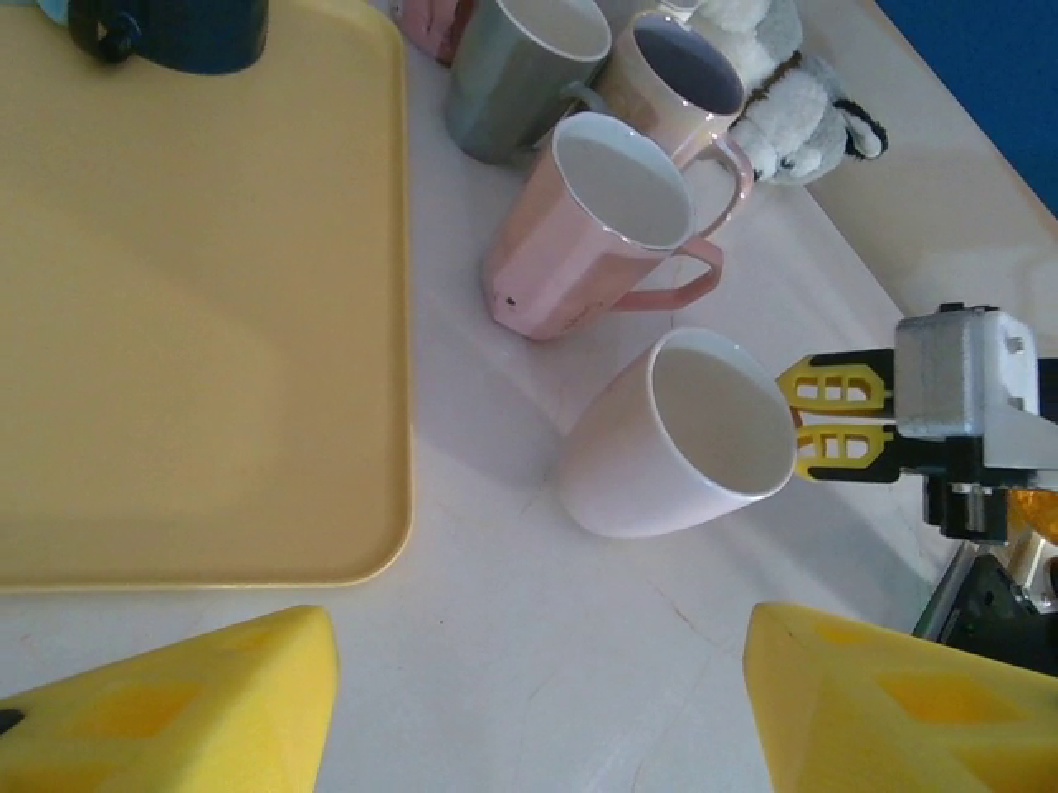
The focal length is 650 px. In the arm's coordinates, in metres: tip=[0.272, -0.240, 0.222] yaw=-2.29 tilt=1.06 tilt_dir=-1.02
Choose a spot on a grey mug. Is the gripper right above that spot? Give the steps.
Grey mug: at (513, 75)
Going straight down, the gripper lands at: (298, 726)
Error right in the image ~ 0.047 m
Error up in the image ~ 0.331 m
Image right, in the arm's axes = (cos(yaw), sin(yaw)) = (cos(-2.29), sin(-2.29)) = (-0.659, -0.752)
Image up, in the arm's axes = (-sin(yaw), cos(yaw)) = (0.752, -0.659)
Move = error right * image right + error up * image up = 0.047 * (-0.659, -0.752) + 0.331 * (0.752, -0.659) = (0.218, -0.253) m
New position = tip + move = (0.272, -0.240) + (0.218, -0.253) = (0.490, -0.493) m
Length of the move = sqrt(0.218**2 + (-0.253)**2) = 0.334 m
Lined up (within 0.02 m)? 0.334 >= 0.02, so no
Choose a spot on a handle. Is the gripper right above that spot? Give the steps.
Handle: at (673, 298)
Going straight down, the gripper lands at: (298, 726)
Error right in the image ~ 0.160 m
Error up in the image ~ 0.221 m
Image right, in the arm's axes = (cos(yaw), sin(yaw)) = (cos(-2.29), sin(-2.29)) = (-0.659, -0.752)
Image up, in the arm's axes = (-sin(yaw), cos(yaw)) = (0.752, -0.659)
Move = error right * image right + error up * image up = 0.160 * (-0.659, -0.752) + 0.221 * (0.752, -0.659) = (0.061, -0.266) m
New position = tip + move = (0.272, -0.240) + (0.061, -0.266) = (0.333, -0.506) m
Length of the move = sqrt(0.061**2 + (-0.266)**2) = 0.273 m
Lined up (within 0.02 m)? 0.273 >= 0.02, so no
